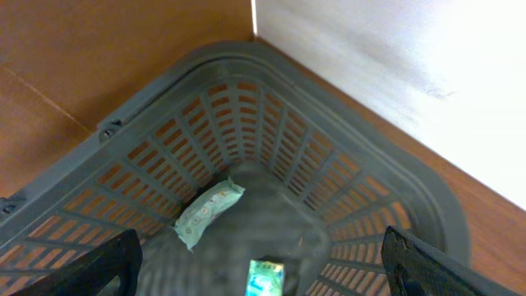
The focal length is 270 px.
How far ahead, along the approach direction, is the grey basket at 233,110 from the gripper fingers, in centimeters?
25.4 centimeters along the approach axis.
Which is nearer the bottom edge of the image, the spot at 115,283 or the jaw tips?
The spot at 115,283 is closer to the bottom edge than the jaw tips.
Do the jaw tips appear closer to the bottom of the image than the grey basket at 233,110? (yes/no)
Yes.
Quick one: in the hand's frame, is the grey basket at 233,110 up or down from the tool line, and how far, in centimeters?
It's 3.4 centimeters down.
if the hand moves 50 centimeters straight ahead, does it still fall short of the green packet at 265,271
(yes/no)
no
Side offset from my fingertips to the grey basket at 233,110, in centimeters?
Something like 3.9 centimeters left.
